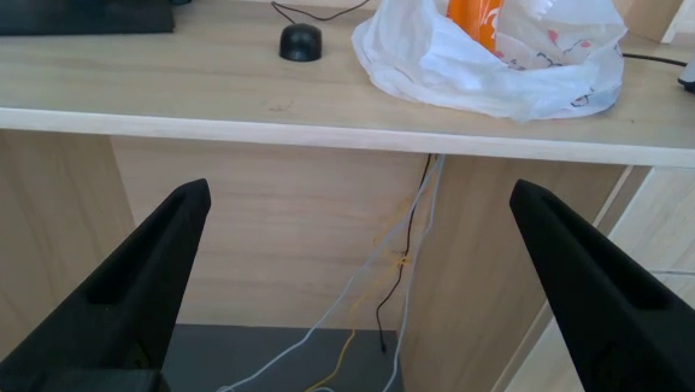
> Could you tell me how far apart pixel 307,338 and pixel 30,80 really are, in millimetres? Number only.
988
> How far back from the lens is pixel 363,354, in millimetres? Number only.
1156
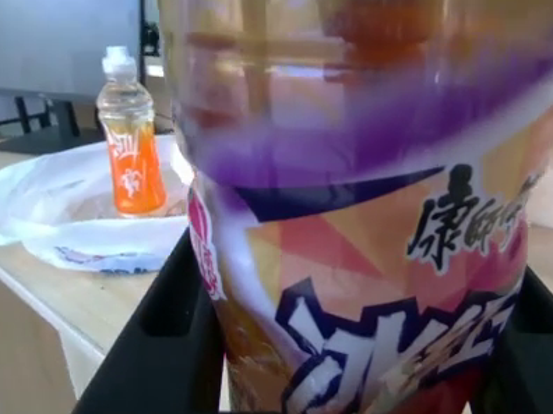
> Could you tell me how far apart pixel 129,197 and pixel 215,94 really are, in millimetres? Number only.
603
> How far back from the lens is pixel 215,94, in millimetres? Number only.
62
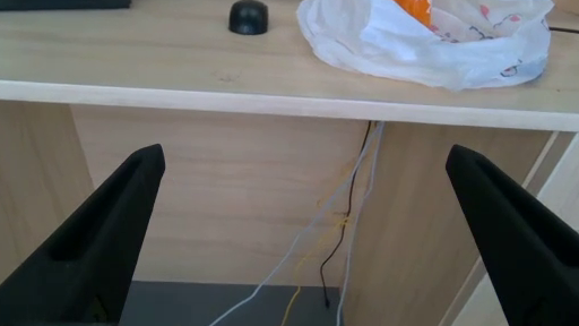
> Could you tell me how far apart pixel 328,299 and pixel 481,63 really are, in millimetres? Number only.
1025
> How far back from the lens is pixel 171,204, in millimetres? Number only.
1032
